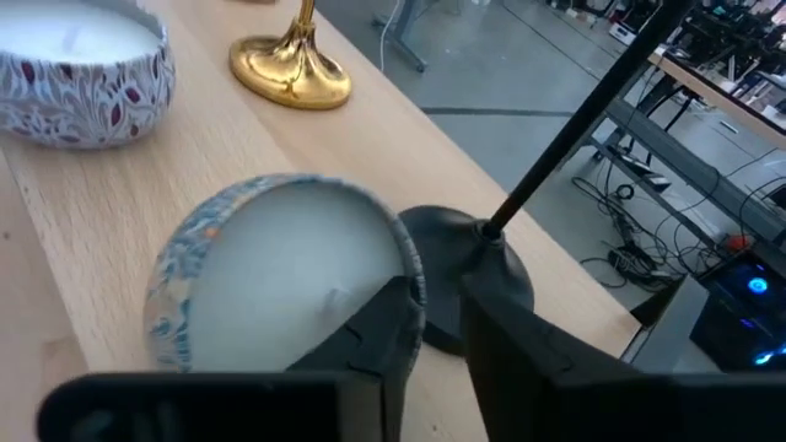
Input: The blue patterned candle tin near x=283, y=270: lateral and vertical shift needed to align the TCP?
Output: left 37 mm and up 12 mm
